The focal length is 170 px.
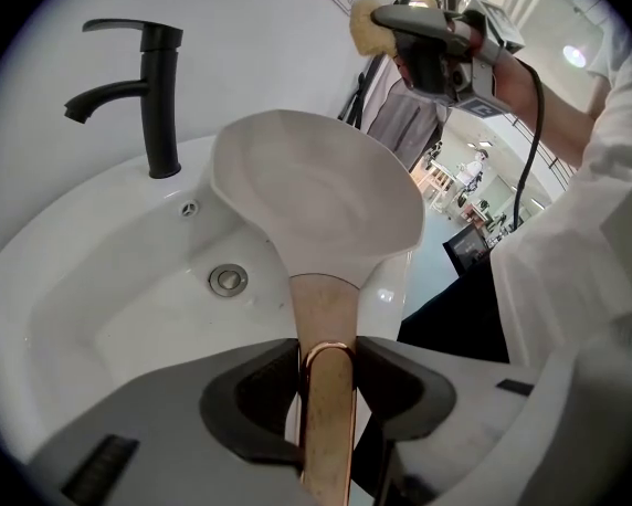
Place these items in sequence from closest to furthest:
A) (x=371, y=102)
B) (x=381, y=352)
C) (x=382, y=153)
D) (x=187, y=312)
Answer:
(x=381, y=352) < (x=187, y=312) < (x=382, y=153) < (x=371, y=102)

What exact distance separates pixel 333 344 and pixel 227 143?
245 mm

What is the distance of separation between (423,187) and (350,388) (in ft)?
13.009

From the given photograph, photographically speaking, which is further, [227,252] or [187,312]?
[227,252]

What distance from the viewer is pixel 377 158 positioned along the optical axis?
0.946 feet

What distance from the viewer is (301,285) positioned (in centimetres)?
12.2

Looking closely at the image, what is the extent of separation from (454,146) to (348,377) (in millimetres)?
5066

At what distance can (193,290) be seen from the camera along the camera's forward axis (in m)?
0.226

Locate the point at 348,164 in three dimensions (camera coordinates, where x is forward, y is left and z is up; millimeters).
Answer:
(311, -65, 182)

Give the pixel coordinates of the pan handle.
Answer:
(326, 301)

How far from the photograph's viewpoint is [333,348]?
9.2cm

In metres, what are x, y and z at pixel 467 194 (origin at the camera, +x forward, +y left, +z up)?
(2.645, -3.220, 1.257)

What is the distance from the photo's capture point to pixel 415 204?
0.233 metres

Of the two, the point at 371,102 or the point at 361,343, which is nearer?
the point at 361,343

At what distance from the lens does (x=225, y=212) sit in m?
0.253

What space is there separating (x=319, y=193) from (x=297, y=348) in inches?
10.41

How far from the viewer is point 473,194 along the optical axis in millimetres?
2584

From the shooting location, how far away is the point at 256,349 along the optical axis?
0.246 ft
